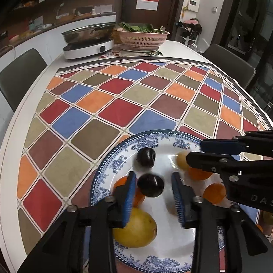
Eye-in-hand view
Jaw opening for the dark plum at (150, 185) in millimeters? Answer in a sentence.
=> The dark plum at (150, 185) measures 25 millimetres across.
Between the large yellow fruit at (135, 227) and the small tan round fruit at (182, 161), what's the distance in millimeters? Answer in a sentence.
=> Between the large yellow fruit at (135, 227) and the small tan round fruit at (182, 161), the distance is 120 millimetres.
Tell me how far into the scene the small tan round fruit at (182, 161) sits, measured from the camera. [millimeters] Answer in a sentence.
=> The estimated depth of the small tan round fruit at (182, 161) from the camera is 191 millimetres.
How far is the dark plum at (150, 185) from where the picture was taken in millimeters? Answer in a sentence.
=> The camera depth at the dark plum at (150, 185) is 109 millimetres.
